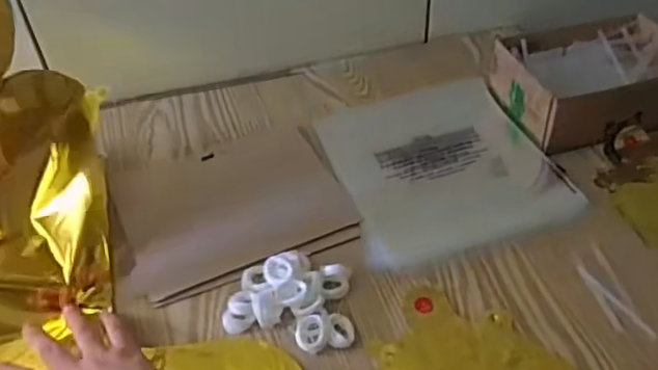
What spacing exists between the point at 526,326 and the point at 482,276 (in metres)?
0.06

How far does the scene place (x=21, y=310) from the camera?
513mm

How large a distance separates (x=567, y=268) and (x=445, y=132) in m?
0.21

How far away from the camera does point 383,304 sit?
0.53 metres

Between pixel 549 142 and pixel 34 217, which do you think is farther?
pixel 549 142

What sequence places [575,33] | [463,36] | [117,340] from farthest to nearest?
[463,36] > [575,33] > [117,340]

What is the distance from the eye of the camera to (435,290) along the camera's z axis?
0.53 metres

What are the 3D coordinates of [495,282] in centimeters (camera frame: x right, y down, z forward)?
(14.3, 8.3, 53.8)

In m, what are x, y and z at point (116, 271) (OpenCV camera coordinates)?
(-0.189, 0.077, 0.560)

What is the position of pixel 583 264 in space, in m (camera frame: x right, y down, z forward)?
(0.222, 0.069, 0.546)

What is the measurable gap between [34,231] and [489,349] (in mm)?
383

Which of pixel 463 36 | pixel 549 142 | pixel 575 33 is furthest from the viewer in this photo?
pixel 463 36

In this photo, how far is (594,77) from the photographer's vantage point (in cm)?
71.2

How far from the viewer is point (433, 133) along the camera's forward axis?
68.0 cm

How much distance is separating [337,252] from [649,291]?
0.865ft

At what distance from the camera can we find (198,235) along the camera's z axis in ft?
2.29

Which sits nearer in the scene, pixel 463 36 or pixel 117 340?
pixel 117 340

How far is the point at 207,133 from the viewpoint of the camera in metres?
0.70

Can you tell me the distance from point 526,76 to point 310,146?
236 millimetres

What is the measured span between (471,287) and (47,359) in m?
0.35

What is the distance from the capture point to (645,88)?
24.36 inches

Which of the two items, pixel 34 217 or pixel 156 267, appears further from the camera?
pixel 156 267

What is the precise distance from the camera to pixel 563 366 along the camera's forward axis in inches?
18.79
